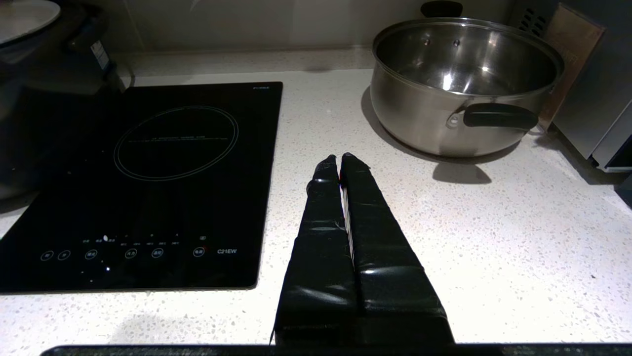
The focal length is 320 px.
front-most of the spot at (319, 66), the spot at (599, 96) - The spot at (599, 96).
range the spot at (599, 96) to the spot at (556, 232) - 186 mm.
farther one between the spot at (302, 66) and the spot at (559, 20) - The spot at (302, 66).
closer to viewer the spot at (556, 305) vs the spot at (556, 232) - The spot at (556, 305).
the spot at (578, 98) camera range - 428 mm.
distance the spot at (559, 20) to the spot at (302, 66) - 426 mm.
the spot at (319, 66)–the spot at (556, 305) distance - 543 mm.
